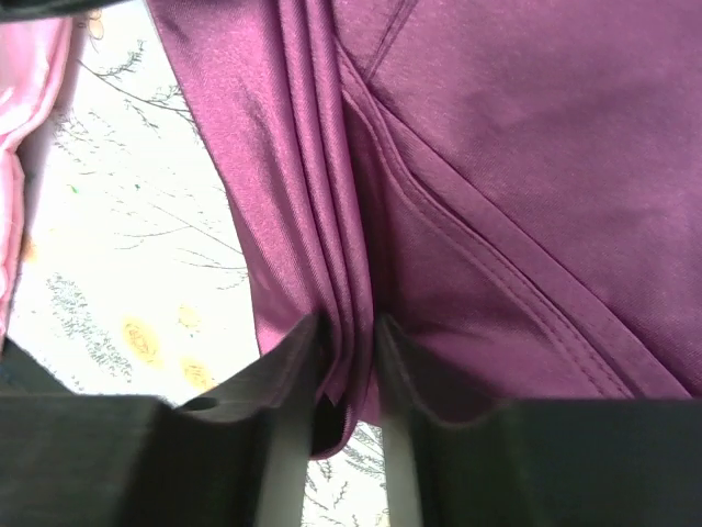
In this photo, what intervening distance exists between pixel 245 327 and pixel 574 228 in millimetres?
138

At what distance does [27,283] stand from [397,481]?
1.004ft

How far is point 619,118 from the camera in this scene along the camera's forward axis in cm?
9.8

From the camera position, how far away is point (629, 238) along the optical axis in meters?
0.106

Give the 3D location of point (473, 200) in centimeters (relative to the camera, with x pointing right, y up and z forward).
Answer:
(3.4, 1.9, 12.0)

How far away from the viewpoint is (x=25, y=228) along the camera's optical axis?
0.838 ft

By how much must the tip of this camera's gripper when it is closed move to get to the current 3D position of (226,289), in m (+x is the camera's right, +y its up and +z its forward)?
(-0.053, 0.010, 0.039)

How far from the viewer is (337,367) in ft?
0.480

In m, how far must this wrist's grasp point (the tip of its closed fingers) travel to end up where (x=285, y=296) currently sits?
0.024

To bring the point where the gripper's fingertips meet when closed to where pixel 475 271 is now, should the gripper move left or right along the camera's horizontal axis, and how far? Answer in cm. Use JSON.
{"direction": "right", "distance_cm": 3.8}

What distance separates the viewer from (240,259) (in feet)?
0.581

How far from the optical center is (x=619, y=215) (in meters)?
0.105

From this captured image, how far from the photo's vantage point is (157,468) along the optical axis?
33 mm

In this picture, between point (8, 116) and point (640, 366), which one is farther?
point (8, 116)

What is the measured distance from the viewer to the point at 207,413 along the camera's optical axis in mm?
65

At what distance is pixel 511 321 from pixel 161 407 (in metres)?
0.114

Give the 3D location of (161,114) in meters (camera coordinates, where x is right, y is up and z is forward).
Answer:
(-0.074, 0.060, 0.167)

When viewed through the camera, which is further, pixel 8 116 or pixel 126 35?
pixel 8 116

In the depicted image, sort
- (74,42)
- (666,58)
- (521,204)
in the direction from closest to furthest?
1. (666,58)
2. (521,204)
3. (74,42)

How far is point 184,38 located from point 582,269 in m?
0.140

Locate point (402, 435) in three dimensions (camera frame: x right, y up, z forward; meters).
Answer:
(0.008, -0.027, 0.069)

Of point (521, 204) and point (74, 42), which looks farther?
point (74, 42)

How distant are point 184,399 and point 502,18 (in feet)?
0.769

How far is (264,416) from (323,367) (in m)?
0.082

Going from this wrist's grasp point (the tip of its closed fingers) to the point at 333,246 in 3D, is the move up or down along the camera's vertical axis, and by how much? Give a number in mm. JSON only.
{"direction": "up", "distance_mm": 26}

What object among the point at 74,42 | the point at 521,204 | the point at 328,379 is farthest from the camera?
the point at 74,42

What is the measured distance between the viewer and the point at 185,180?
0.174 metres
